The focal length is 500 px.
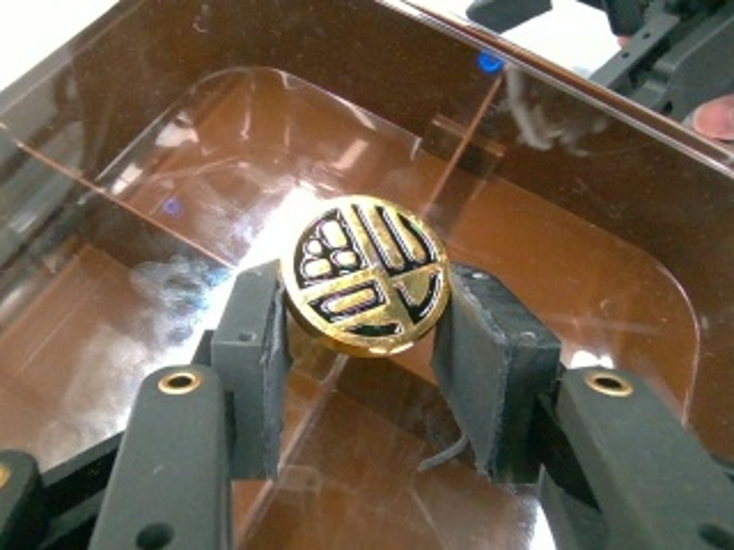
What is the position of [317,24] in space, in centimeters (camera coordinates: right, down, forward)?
(-2.2, -10.9, 21.5)

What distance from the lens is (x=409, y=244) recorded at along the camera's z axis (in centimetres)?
10.0

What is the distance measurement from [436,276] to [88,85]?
0.15 metres

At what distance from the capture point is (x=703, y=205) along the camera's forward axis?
201mm

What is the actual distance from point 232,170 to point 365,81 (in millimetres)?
73

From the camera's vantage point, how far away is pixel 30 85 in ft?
0.50

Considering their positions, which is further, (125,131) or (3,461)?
(125,131)

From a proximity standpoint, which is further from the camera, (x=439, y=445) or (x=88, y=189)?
(x=439, y=445)

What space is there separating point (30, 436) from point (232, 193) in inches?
4.53

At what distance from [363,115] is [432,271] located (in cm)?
15.8

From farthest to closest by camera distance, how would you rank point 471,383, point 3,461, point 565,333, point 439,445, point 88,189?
point 565,333, point 439,445, point 88,189, point 471,383, point 3,461

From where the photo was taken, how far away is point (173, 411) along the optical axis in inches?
2.42

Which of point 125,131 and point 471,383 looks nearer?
point 471,383

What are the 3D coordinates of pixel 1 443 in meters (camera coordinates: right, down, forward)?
(-0.117, 0.054, 0.148)

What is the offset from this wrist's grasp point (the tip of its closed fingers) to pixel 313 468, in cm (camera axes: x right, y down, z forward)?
(-1.7, 5.7, 5.1)

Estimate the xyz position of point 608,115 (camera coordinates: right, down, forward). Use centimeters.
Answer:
(8.9, -5.9, 19.3)

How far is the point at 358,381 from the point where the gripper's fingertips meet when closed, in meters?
0.07

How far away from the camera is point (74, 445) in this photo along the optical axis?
0.15 meters

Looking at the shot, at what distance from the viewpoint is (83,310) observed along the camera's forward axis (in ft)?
0.56

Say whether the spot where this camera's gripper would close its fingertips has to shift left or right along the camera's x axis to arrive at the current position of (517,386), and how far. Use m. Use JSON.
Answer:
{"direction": "right", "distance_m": 0.024}

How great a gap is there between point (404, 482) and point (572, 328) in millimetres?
93

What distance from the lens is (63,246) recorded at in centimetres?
18.0

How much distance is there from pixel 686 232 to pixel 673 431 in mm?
178

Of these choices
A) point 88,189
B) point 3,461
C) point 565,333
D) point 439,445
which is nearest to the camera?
point 3,461

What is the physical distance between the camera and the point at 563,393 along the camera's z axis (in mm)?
73

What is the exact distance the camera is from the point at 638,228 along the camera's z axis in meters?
0.23

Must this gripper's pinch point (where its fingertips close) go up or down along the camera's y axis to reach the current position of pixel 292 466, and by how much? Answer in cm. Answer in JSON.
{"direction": "down", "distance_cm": 5.6}
